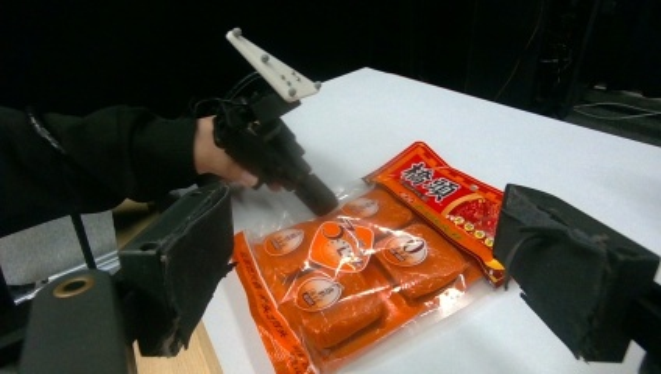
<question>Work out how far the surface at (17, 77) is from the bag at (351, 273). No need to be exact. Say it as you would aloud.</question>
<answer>one hundred eleven centimetres</answer>
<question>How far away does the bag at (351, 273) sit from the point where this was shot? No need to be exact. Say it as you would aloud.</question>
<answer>twenty-six centimetres</answer>
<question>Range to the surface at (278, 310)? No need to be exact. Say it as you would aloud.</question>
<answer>twenty-five centimetres</answer>
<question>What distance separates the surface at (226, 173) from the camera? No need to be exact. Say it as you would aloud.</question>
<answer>thirty-three centimetres</answer>
